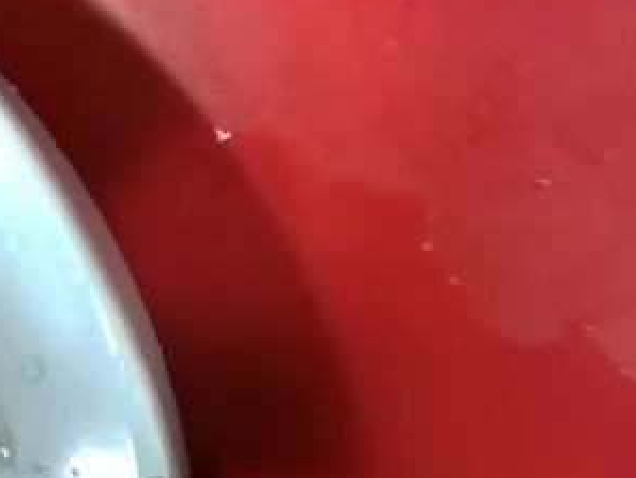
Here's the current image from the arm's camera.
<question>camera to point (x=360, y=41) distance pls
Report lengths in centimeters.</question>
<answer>That's 7.9 centimeters.</answer>
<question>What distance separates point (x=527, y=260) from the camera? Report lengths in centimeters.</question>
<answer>It's roughly 8.2 centimeters from the lens.</answer>
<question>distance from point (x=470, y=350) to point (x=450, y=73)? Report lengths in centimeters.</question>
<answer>I get 3.1 centimeters.</answer>
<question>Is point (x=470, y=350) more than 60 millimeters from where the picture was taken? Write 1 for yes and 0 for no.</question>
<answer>1</answer>
